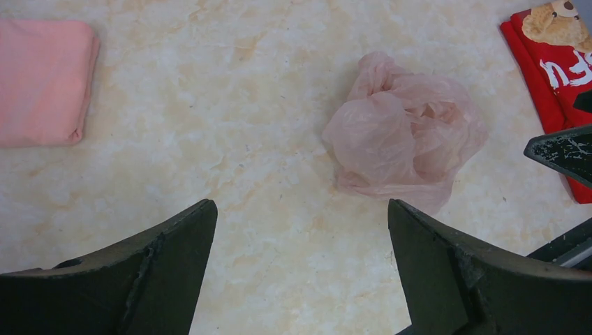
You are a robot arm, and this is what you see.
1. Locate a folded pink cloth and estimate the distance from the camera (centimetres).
[41, 80], 37.4 cm
